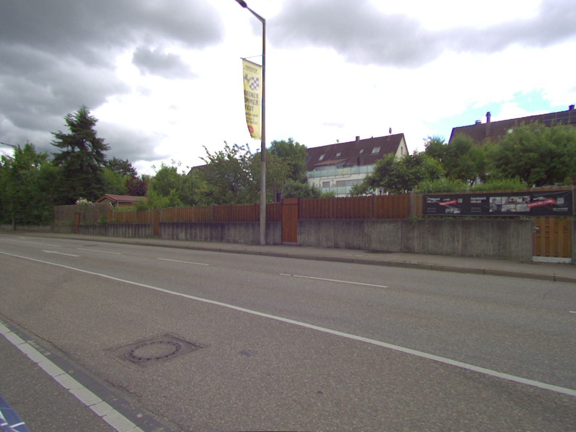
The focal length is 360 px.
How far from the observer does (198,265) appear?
1124cm

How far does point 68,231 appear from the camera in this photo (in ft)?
113

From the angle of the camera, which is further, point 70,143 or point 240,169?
point 70,143

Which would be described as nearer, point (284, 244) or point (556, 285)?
point (556, 285)

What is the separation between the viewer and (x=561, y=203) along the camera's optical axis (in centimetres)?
1072

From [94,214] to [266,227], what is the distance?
20.9 m

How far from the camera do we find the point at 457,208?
1259 centimetres

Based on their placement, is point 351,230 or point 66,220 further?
point 66,220

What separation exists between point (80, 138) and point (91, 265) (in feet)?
102

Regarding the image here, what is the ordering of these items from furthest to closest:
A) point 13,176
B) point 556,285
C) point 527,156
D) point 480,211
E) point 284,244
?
point 13,176 → point 527,156 → point 284,244 → point 480,211 → point 556,285

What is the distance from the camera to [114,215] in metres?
28.9

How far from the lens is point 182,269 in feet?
34.1

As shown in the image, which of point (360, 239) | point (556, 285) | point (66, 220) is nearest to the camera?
point (556, 285)

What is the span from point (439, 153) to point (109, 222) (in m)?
26.8

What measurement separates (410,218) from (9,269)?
13.3 metres

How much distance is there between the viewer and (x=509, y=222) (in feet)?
37.5

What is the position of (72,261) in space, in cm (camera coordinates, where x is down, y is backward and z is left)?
(160, -1265, 779)

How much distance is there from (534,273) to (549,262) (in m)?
2.75

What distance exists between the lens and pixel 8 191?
42.4 meters

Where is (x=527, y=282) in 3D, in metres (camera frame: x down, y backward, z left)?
(1.40, -8.08, -5.21)

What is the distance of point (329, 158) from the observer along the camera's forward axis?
56331mm

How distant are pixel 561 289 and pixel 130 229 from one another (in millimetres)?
25926

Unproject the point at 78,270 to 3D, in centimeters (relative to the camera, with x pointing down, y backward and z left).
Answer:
(154, -1021, 610)
